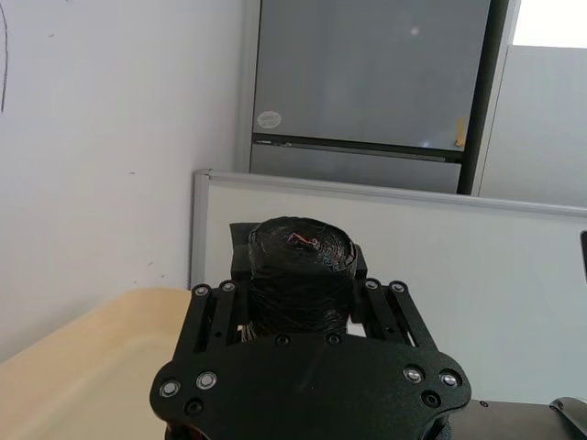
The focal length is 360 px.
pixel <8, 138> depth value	354mm
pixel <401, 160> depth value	970mm
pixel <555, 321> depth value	755mm
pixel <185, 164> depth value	724mm
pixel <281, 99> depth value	961mm
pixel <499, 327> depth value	770mm
